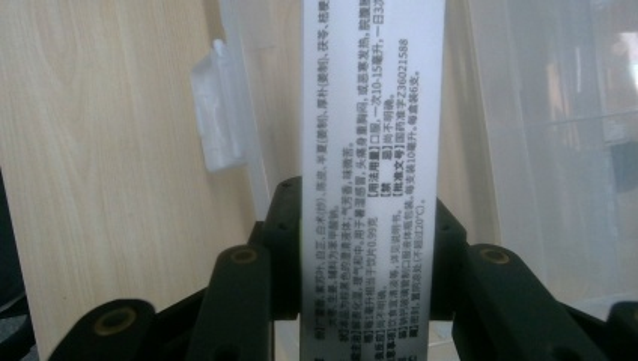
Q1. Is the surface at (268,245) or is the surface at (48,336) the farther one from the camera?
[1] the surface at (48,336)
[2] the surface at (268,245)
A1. 1

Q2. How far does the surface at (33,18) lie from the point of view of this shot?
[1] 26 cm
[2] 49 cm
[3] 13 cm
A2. 1

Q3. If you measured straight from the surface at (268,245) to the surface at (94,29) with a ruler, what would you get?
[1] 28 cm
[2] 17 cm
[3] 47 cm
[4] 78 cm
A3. 1

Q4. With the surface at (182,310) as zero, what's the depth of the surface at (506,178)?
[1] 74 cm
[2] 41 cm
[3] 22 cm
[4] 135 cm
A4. 3

